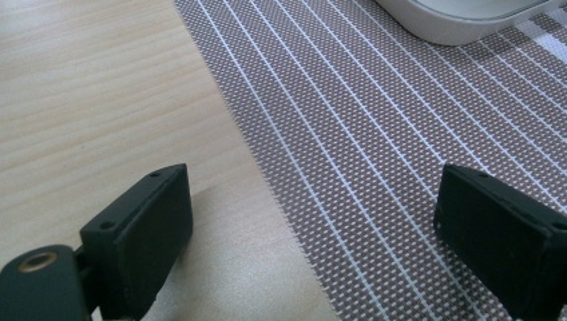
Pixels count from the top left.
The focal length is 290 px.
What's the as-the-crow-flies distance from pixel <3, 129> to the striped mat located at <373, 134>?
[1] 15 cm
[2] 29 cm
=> [1] 15 cm
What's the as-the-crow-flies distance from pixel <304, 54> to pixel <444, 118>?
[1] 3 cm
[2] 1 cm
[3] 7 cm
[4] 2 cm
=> [3] 7 cm
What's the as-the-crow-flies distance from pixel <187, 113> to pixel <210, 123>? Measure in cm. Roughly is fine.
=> 1 cm.
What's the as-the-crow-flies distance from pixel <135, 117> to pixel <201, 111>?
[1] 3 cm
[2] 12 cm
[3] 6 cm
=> [1] 3 cm
